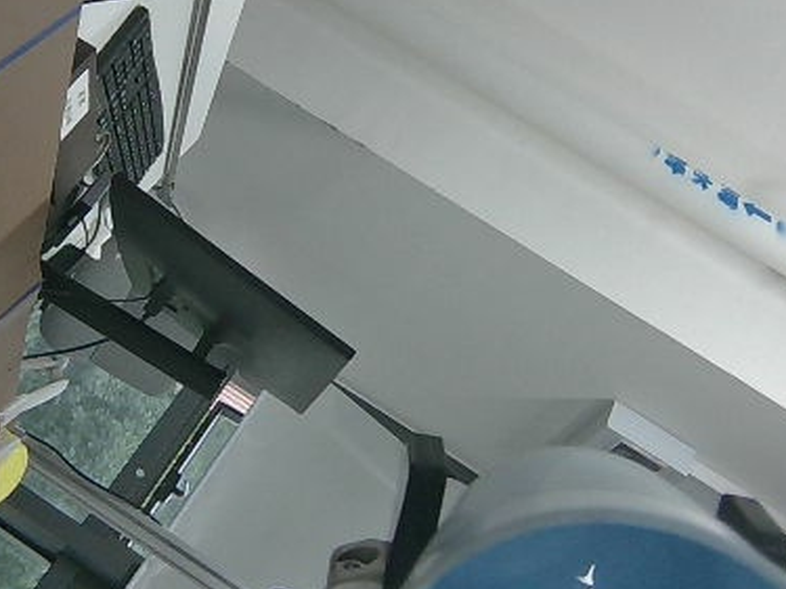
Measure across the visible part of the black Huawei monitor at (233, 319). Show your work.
Physical size ≈ 31.5 cm
Endpoints: (113, 229), (324, 388)
Apparent size = √((324 − 113)² + (388 − 229)²) = 264 px
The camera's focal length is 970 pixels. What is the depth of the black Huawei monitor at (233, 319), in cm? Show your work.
Depth = focal length × physical size / apparent size = 970 × 31.5 / 264 = 115.7 cm
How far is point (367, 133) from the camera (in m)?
2.45
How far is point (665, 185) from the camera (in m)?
2.45
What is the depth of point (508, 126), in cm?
259.1
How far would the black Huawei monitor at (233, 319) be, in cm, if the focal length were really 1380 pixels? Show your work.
Depth = focal length × physical size / apparent size = 1380 × 31.5 / 264 = 164.7 cm
